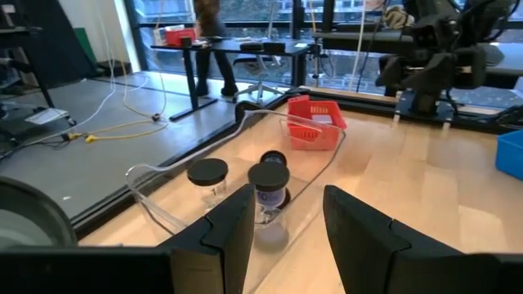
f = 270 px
What's the actual width across the black cap at pixel [207, 171]? In inches, please.
2
